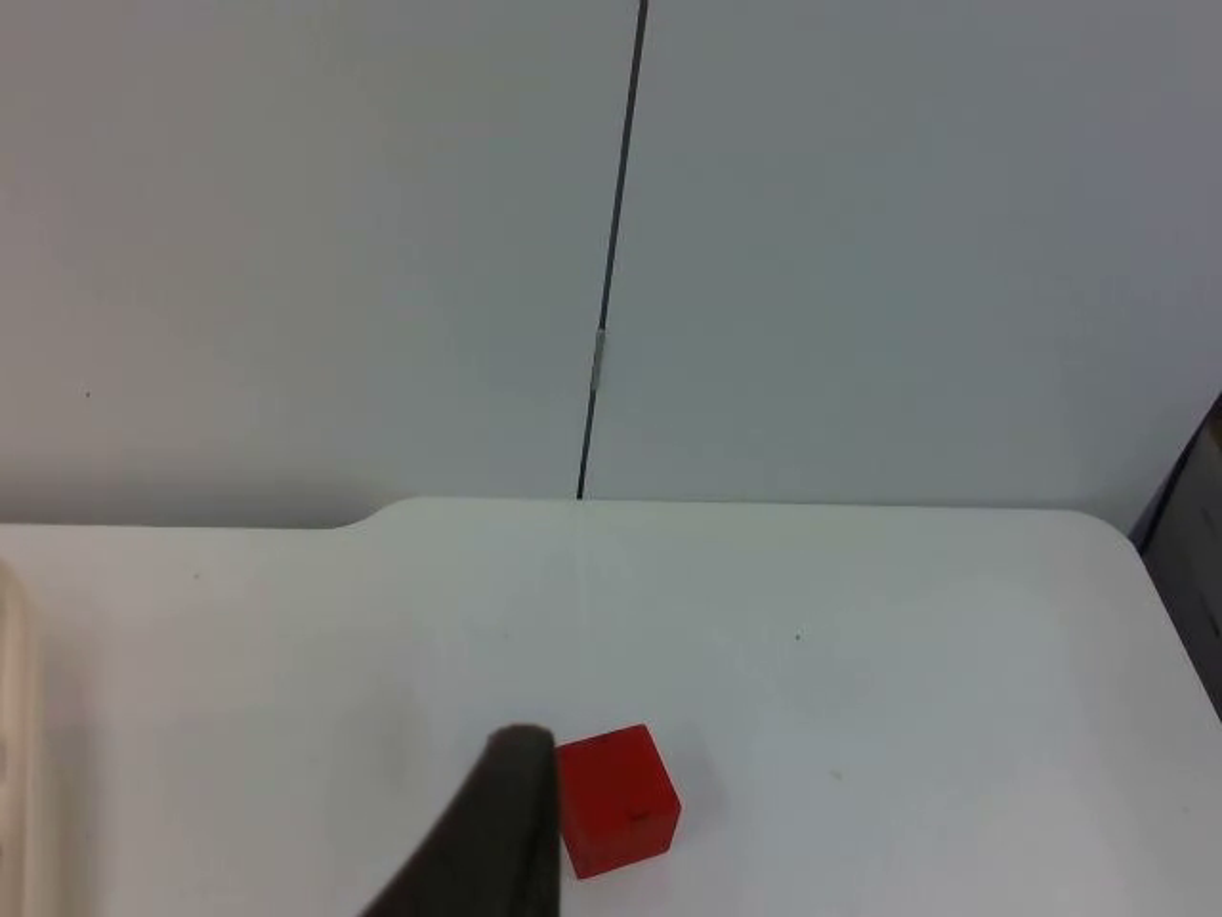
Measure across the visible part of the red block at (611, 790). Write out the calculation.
Real size ≈ 6.4 cm
Endpoints: (594, 737), (634, 861)
Size in pixels = √((634 − 594)² + (861 − 737)²) = 130 px
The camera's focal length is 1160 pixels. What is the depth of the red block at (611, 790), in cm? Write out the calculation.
Distance from the camera = focal length × real size ÷ size in pixels = 1160 × 6.4 ÷ 130 = 57.1 cm
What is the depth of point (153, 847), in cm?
57.2
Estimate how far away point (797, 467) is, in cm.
76.2
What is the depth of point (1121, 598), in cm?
75.8
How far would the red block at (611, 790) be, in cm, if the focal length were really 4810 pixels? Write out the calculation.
Distance from the camera = focal length × real size ÷ size in pixels = 4810 × 6.4 ÷ 130 = 236.8 cm
